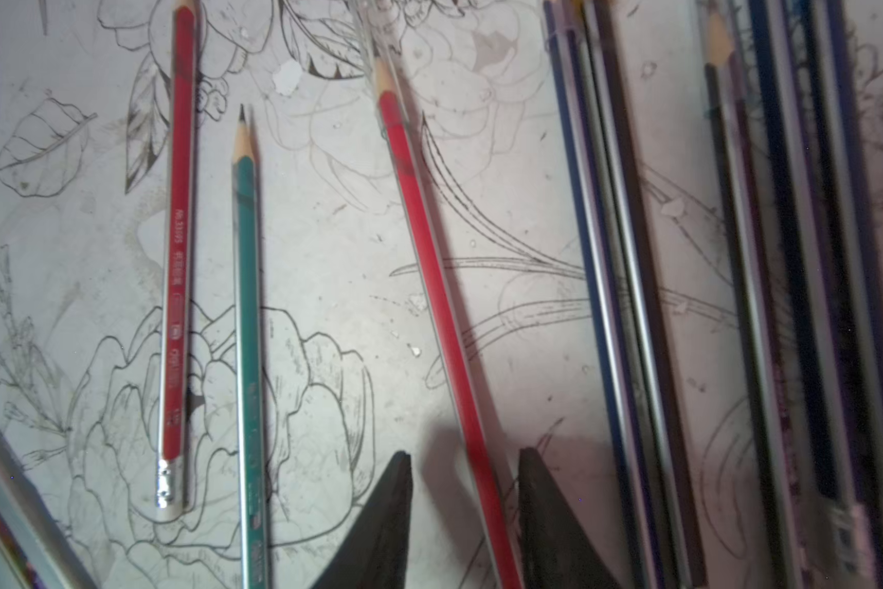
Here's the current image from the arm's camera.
<question>My fingers vs the red pencil located at (170, 480): how far apart, left to right? Use centimeters. Return JSON. Positive means right.</question>
<answer>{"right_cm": -9.9}</answer>
<question>how far is the teal pencil located at (242, 165) off the gripper centerline, left or right? Use centimeters. Return JSON. Use signs: + is right.</question>
<answer>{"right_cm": -7.5}</answer>
<question>In this wrist-cam shot, should you move up or down to point straight at the teal pencil located at (242, 165)? Return JSON.</question>
<answer>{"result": "up"}</answer>
<question>Find the gripper-frame vertical offset from the pointing axis to the red pencil located at (170, 480). Use centimeters. Return JSON. Use signs: + is down.</question>
<answer>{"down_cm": 2.2}</answer>
<question>how far forward along the approach axis is the teal pencil located at (242, 165) relative to the finger tips
Use centimeters. Return JSON.</question>
<answer>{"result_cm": 5.7}</answer>
<question>Compute the distance along the gripper's forward axis from the finger tips to the red pencil located at (170, 480). Use centimeters. Return JSON.</question>
<answer>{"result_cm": 1.2}</answer>
